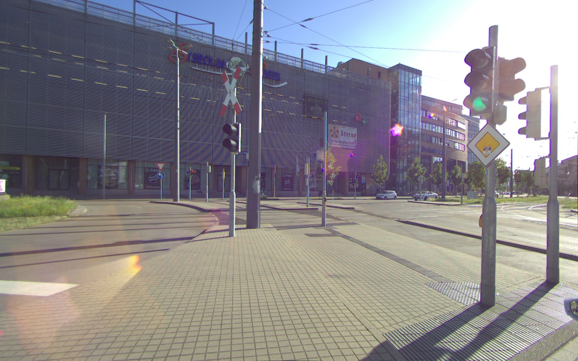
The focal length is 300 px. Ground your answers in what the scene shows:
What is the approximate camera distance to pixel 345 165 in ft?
189

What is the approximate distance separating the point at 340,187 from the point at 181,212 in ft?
152

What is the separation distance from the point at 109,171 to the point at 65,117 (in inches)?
300

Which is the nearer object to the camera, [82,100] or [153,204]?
[153,204]

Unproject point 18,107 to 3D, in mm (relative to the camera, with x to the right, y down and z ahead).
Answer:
(-31061, -8204, 33799)

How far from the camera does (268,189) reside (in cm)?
5010

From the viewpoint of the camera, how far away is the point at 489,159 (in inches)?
156

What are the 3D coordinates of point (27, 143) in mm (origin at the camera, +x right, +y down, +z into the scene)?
(-30348, -4361, 34118)

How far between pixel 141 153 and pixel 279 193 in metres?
20.8

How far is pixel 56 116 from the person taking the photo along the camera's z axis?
35499 mm

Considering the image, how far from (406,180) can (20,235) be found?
236 ft

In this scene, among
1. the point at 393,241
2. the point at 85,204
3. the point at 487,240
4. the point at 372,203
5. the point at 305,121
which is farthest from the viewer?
the point at 305,121

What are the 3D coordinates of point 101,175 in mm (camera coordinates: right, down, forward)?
(-24509, -930, 38340)

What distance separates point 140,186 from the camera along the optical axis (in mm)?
40646

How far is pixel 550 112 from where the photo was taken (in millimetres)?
5009

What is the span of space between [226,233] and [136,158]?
37.7 meters

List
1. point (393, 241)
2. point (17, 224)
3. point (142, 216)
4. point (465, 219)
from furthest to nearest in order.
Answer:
point (465, 219) → point (142, 216) → point (17, 224) → point (393, 241)

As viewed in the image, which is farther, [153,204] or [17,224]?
[153,204]

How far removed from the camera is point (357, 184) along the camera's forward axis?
60.2m

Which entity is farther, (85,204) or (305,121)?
(305,121)

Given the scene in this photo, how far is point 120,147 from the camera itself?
38.8 meters

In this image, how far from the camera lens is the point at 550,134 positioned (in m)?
5.03

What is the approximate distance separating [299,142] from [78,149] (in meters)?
32.2
